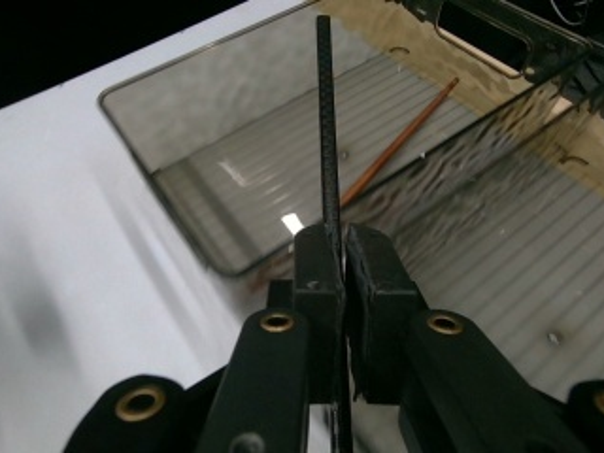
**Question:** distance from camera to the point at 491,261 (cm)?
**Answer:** That's 25.3 centimetres.

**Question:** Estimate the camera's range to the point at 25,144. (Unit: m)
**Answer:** About 0.328 metres from the camera.

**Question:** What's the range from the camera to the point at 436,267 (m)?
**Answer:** 0.251 metres from the camera.

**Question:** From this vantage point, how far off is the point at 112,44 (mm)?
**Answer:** I'd say 432 millimetres.

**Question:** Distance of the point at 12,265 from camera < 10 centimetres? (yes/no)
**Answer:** no

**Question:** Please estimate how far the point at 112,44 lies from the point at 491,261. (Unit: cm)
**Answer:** About 42.5 centimetres.

